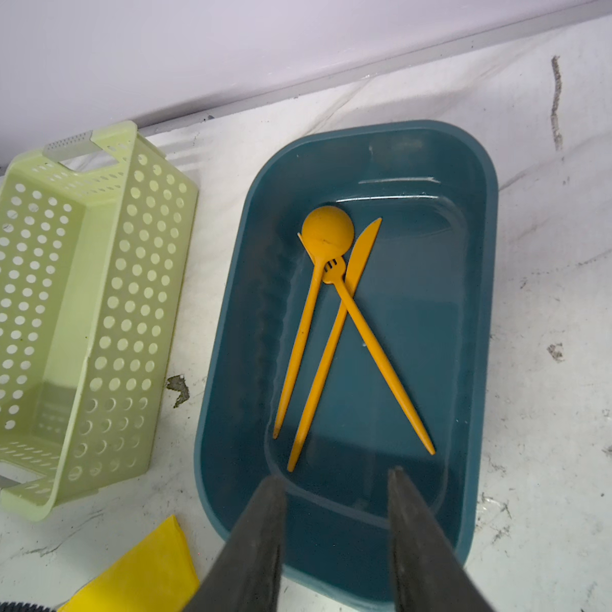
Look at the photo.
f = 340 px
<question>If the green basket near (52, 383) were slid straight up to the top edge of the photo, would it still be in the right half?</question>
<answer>No</answer>
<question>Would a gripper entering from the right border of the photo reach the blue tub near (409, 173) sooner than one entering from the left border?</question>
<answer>Yes</answer>
